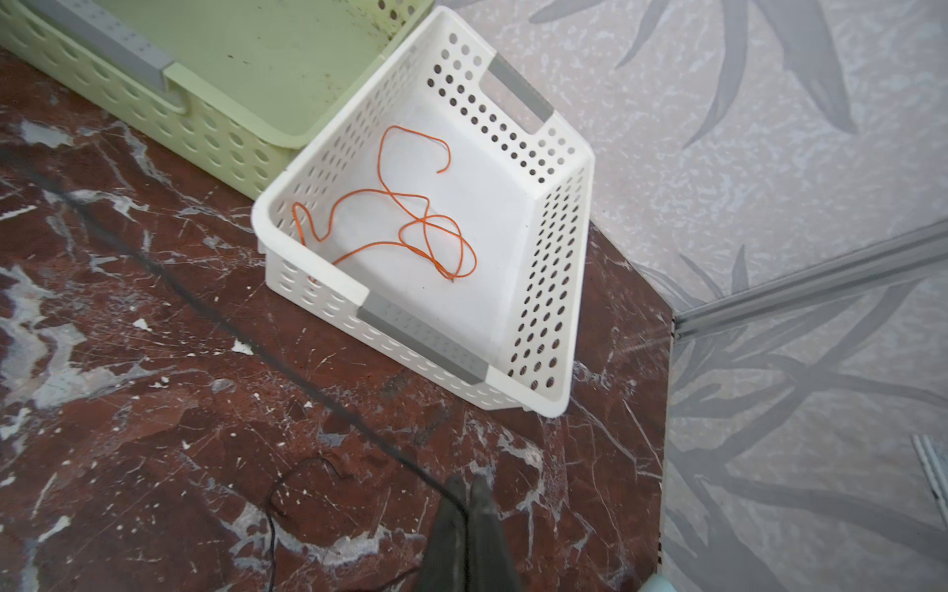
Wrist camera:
[request] Tell me how wide the white perforated basket at 549,286 is.
[reply] The white perforated basket at 549,286: about 213mm.
